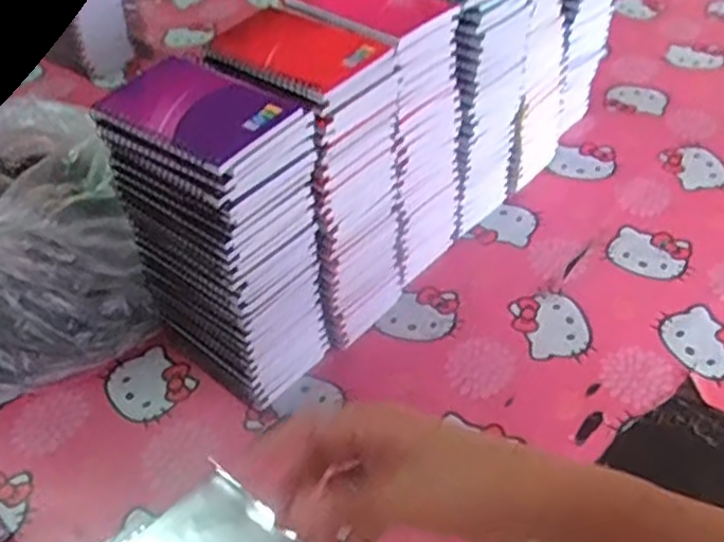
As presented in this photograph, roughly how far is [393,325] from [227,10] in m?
0.79

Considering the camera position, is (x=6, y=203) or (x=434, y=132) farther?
(x=434, y=132)

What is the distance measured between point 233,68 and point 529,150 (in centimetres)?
40.9

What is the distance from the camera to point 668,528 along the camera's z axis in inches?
14.06

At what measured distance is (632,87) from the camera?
1032 millimetres

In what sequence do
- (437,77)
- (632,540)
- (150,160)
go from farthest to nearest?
(437,77), (150,160), (632,540)

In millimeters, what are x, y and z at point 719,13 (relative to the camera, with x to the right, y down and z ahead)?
(562, -405, 1186)

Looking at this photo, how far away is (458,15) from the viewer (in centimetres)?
63.2

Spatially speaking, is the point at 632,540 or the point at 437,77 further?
the point at 437,77

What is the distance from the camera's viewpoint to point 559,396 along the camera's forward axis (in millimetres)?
665

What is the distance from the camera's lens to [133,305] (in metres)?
0.71

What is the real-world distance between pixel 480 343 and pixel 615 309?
0.14m

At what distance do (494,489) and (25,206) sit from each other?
0.43 meters

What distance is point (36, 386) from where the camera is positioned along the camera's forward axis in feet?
2.31

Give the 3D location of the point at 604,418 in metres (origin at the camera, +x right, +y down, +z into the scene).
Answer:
(0.209, 0.127, 0.650)

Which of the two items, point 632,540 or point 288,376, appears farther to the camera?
point 288,376

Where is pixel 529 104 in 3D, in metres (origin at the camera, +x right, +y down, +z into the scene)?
(0.180, -0.179, 0.809)

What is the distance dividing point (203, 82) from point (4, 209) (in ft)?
0.60

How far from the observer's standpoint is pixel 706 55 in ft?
3.54

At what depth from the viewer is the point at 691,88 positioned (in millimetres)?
1040

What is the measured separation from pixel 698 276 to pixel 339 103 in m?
0.44

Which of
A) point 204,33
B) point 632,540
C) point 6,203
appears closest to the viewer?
point 632,540

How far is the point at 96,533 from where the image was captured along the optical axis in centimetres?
60.1
